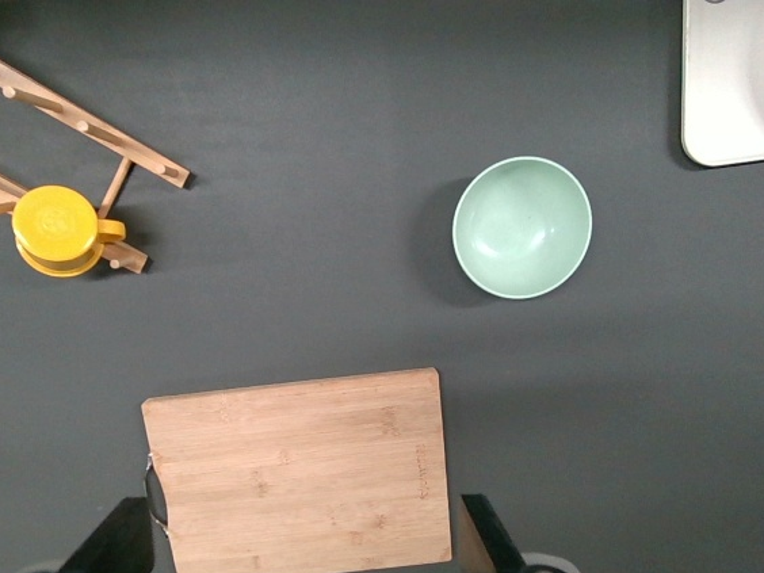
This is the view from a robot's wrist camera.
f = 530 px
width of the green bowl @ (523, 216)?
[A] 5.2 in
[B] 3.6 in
A

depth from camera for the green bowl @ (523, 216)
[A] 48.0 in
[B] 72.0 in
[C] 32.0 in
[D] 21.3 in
D

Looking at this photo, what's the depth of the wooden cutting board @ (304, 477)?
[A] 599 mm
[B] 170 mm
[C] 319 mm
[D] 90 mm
A

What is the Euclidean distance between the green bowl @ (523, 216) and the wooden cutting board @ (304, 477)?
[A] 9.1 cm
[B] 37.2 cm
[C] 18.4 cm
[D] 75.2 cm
B

